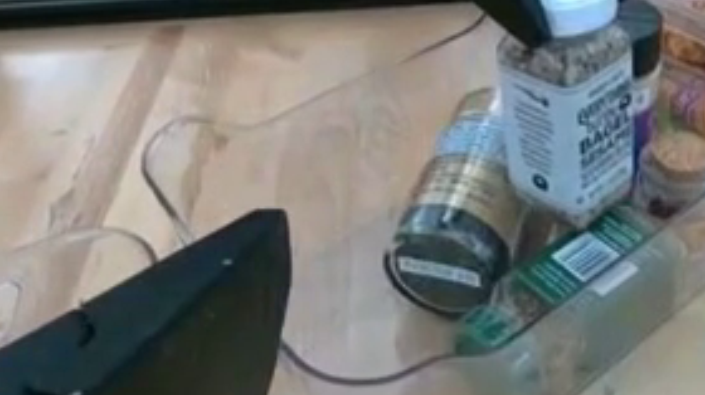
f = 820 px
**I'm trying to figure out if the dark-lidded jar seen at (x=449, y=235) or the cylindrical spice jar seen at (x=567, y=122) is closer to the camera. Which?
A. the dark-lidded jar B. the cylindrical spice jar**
B

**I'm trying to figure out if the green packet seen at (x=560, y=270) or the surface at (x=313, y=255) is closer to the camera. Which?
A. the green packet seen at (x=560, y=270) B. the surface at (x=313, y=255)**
A

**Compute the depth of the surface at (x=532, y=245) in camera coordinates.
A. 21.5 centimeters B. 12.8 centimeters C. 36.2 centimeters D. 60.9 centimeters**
C

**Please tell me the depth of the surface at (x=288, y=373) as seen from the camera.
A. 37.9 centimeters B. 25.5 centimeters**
A

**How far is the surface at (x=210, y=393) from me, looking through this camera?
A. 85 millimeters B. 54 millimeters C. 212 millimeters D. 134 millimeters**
A

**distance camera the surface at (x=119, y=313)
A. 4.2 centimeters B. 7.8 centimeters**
B

